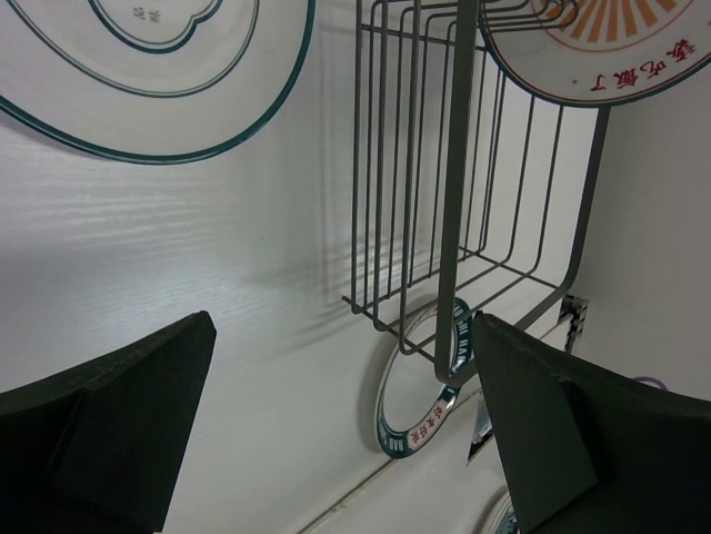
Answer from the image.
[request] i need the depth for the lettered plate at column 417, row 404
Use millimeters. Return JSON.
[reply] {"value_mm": 476}
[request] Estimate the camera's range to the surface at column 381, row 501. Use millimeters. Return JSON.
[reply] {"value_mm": 474}
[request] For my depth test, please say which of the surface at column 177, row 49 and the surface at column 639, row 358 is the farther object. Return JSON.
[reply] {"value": "surface at column 639, row 358"}
